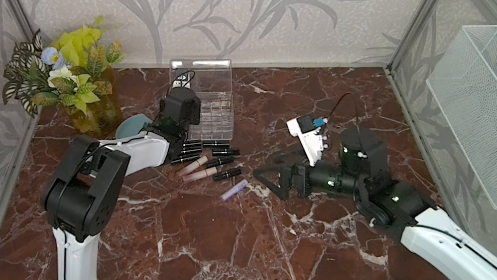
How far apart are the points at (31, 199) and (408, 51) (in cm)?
120.4
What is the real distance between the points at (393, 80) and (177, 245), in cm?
89.5
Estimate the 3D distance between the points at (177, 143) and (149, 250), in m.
0.28
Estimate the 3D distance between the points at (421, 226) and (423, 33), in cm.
80.5
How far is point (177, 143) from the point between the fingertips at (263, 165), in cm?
18.3
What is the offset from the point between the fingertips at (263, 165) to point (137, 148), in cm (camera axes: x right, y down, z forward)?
-23.5, -4.7, -10.3
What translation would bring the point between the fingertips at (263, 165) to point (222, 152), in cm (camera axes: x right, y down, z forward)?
-7.0, 1.5, 27.2
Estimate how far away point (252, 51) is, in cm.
123.1
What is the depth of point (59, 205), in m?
0.53
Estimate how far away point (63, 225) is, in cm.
55.7
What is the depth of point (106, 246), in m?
0.86
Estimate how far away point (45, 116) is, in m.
1.11
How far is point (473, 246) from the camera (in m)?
0.49
